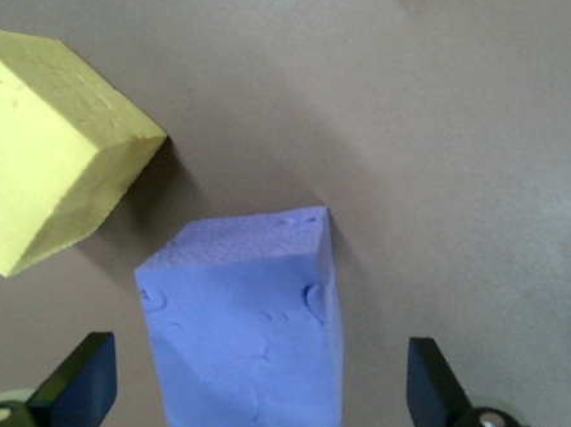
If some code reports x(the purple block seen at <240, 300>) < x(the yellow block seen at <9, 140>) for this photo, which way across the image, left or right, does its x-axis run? left
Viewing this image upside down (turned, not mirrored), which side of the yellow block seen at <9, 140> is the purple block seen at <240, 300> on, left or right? left
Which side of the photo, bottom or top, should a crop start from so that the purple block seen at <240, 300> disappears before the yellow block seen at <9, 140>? bottom
